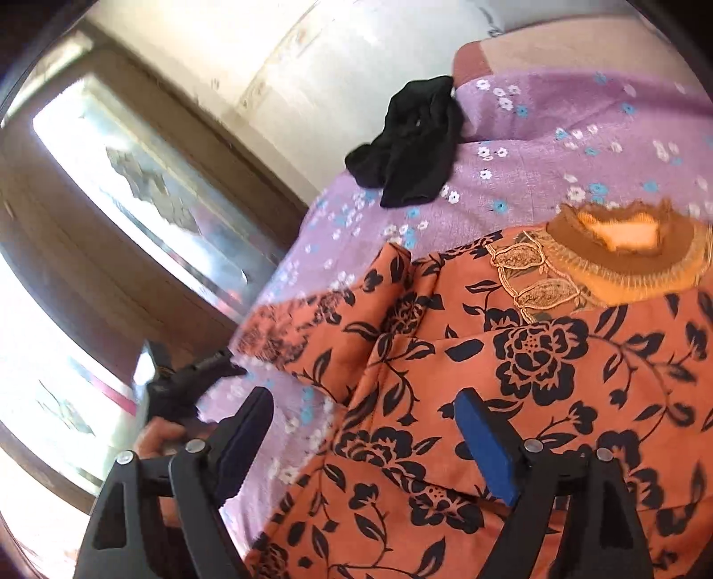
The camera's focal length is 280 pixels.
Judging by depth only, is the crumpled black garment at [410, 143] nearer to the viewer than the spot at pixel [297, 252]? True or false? True
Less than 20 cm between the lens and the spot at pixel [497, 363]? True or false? True
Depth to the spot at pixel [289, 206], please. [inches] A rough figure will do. Roughly 43 in.
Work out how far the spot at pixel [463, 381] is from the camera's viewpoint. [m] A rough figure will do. Roughly 0.18 m from the viewpoint.
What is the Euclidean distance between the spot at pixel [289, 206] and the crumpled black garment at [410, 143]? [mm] Around 794 mm.
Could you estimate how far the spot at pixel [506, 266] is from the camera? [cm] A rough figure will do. Roughly 22 cm.
